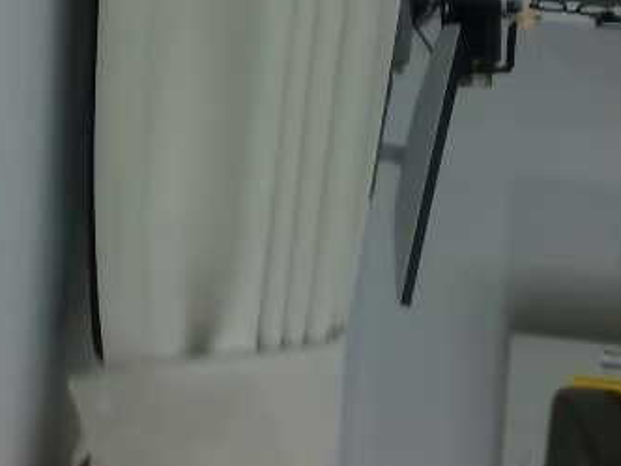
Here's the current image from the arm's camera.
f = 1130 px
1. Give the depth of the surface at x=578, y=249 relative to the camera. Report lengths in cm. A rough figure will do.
235 centimeters
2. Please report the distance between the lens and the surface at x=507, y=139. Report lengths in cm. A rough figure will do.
234 centimeters
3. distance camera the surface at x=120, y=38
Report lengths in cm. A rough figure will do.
62 centimeters
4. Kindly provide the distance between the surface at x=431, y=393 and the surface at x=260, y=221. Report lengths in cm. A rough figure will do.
183 centimeters
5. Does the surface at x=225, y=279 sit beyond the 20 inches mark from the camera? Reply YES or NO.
YES
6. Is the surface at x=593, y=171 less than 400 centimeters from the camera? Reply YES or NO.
YES
